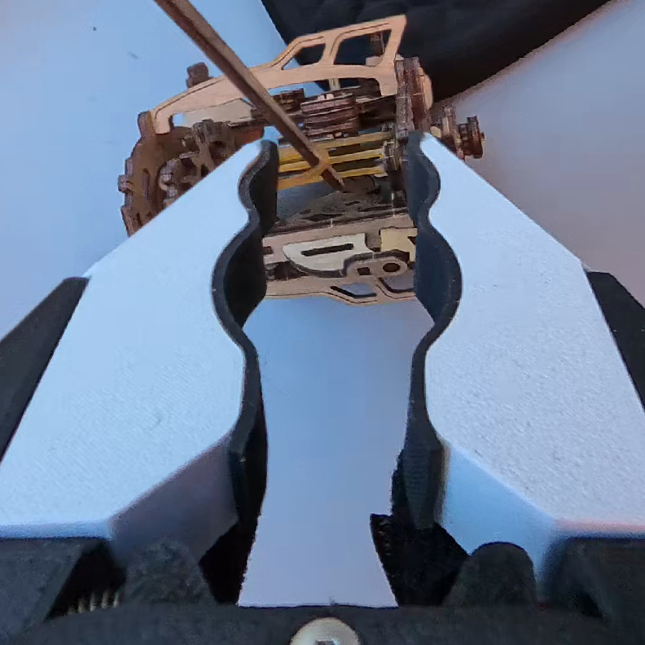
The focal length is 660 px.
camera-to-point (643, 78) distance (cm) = 18.9
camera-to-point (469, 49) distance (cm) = 19.3
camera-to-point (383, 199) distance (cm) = 16.8
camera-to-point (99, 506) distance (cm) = 7.0
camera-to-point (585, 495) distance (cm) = 6.9
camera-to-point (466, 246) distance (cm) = 9.8
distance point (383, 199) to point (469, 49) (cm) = 6.7
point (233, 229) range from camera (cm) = 10.3
